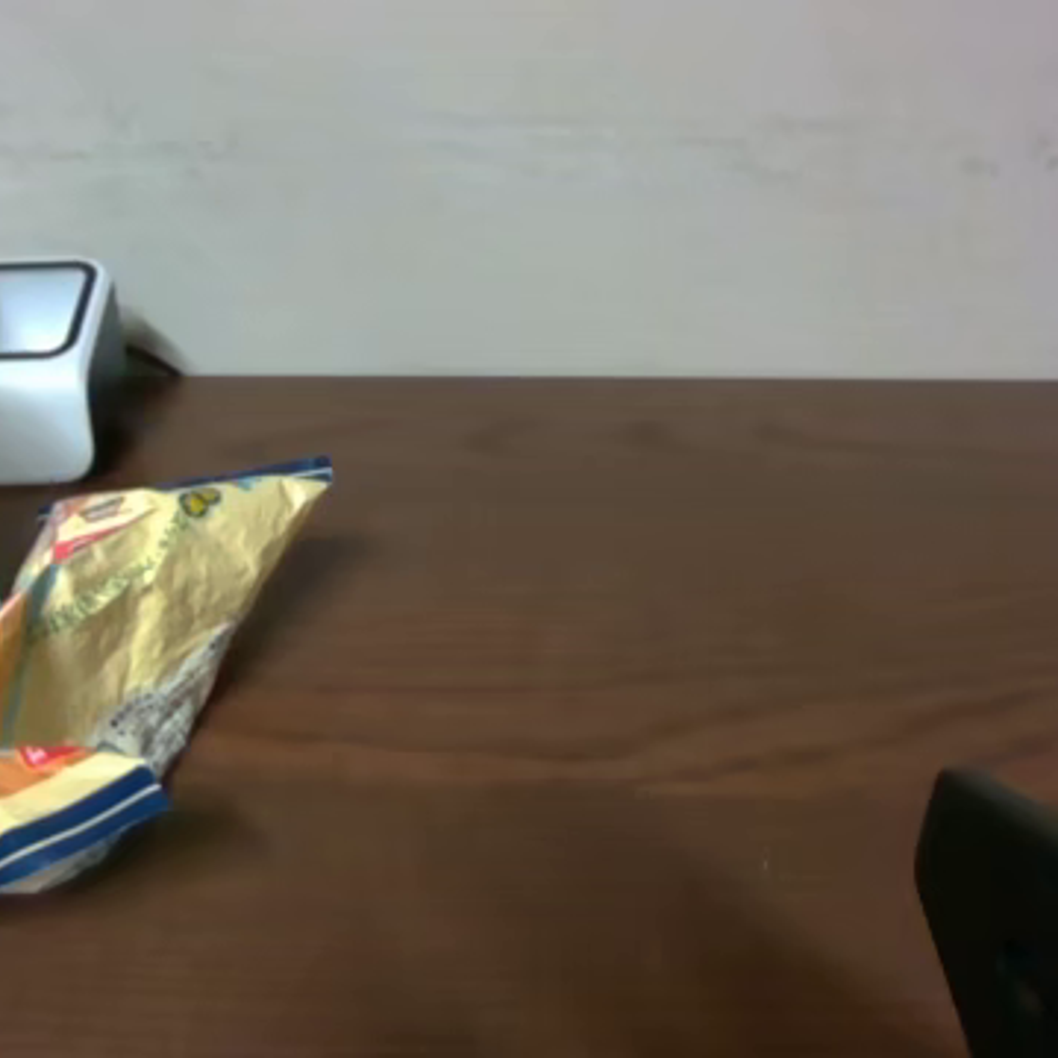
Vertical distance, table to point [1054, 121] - 14.5cm
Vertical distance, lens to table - 24.1cm
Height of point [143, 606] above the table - 4.1cm
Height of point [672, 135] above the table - 14.0cm
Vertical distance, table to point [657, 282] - 5.6cm
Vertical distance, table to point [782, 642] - 0.0cm
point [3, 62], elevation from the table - 18.7cm
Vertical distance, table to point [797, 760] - 0.0cm
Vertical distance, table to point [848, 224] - 9.0cm
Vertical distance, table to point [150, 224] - 9.5cm
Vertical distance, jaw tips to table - 16.1cm
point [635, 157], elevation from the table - 12.8cm
